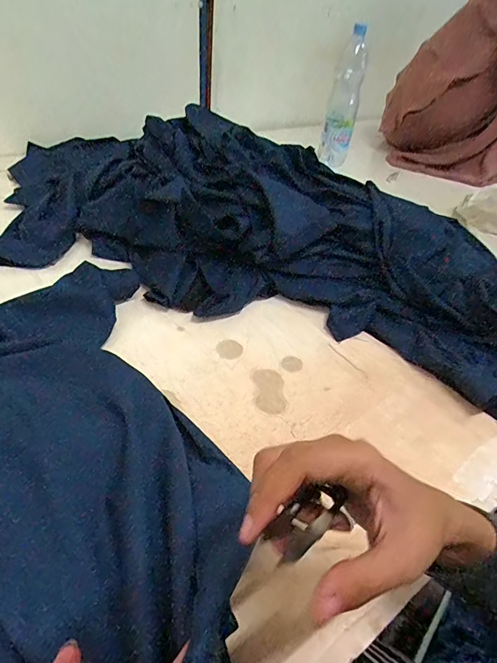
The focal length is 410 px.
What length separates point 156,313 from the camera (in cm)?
60.8

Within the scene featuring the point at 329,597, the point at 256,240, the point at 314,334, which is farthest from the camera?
the point at 256,240

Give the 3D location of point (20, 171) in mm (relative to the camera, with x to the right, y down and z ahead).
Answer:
(-519, -365, 939)

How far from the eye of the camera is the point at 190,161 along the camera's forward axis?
2.484ft

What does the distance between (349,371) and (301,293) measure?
169 mm

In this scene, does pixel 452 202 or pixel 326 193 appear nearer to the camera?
pixel 326 193

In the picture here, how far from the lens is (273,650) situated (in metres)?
0.308

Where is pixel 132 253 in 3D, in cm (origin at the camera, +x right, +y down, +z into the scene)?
(-19.2, -12.8, 68.0)

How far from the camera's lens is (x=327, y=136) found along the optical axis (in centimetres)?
116.7

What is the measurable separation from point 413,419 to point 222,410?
23.6cm

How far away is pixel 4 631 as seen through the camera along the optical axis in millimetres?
275

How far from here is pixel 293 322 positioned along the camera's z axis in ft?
2.016

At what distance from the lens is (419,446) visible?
0.483 metres

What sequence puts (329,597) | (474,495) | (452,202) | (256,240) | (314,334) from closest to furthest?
(329,597), (474,495), (314,334), (256,240), (452,202)

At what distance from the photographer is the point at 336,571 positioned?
19.3 centimetres

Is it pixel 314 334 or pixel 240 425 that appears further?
pixel 314 334

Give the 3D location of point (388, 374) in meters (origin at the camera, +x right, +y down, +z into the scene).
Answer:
(0.189, 0.057, 0.558)

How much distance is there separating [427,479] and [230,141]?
66.4 centimetres

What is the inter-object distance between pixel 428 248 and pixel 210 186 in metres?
0.373

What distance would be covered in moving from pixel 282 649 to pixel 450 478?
25.2cm

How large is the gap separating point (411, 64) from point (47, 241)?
3.675 feet

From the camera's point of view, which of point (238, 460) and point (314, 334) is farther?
point (314, 334)

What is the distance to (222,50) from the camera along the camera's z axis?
126.9 centimetres
